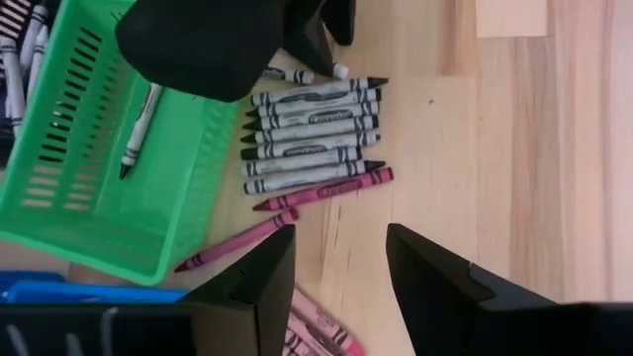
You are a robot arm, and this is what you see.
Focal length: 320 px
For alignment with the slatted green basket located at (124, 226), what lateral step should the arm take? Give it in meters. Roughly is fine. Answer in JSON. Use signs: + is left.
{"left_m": 0.14}

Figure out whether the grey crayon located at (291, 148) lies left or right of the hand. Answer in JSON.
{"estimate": "left"}

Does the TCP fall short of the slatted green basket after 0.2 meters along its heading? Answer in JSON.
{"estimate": false}

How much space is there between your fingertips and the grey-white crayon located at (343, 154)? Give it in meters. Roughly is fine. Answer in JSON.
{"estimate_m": 0.10}

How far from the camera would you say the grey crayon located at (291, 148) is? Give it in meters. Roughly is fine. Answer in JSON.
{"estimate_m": 0.21}

